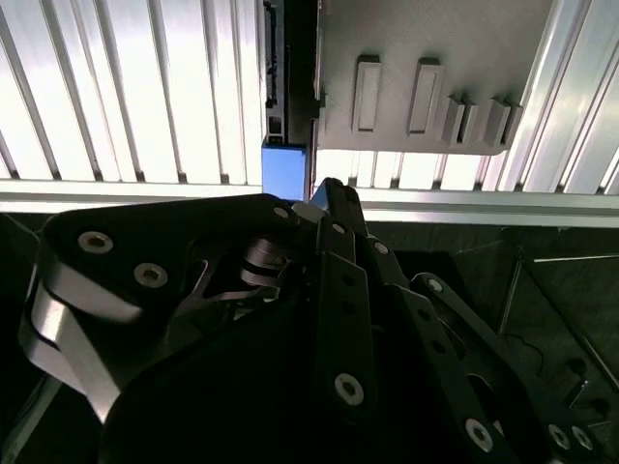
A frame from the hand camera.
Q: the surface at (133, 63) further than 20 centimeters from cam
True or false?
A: true
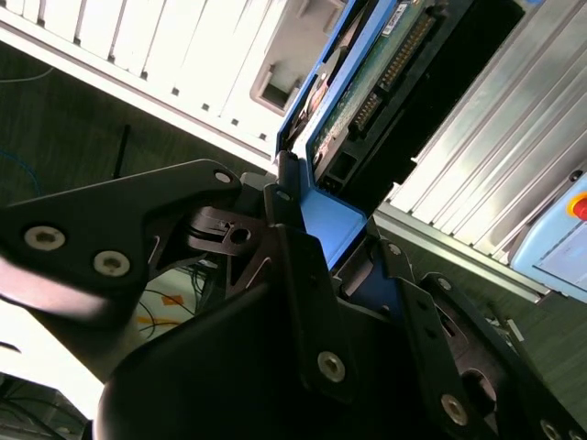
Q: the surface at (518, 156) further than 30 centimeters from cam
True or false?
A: true
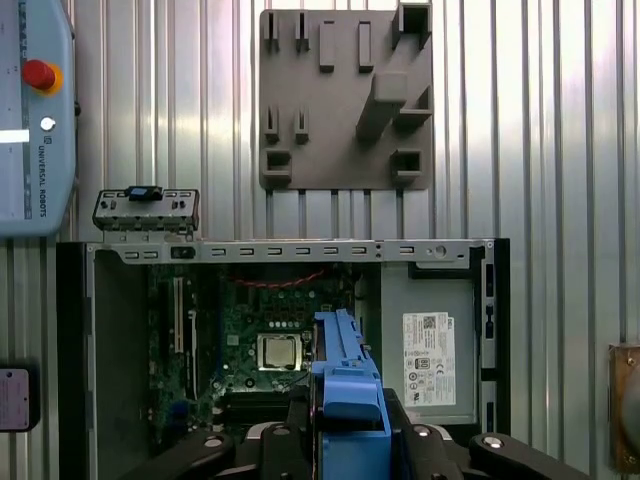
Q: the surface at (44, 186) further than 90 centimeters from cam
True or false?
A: false
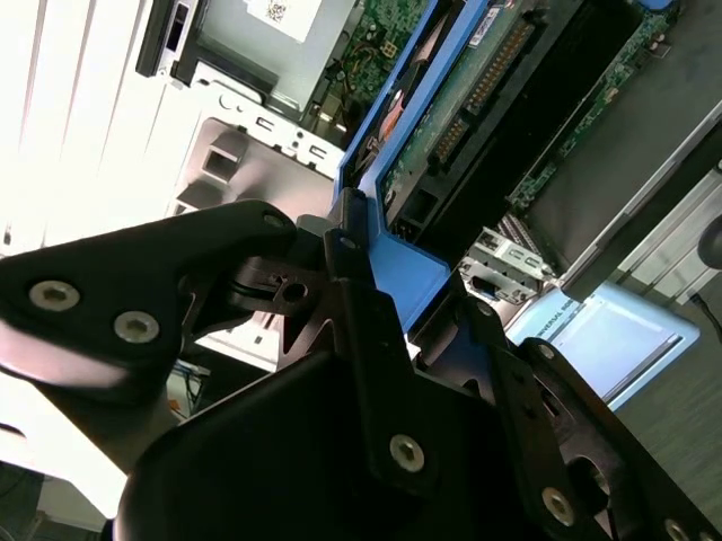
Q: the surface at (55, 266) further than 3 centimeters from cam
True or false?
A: true
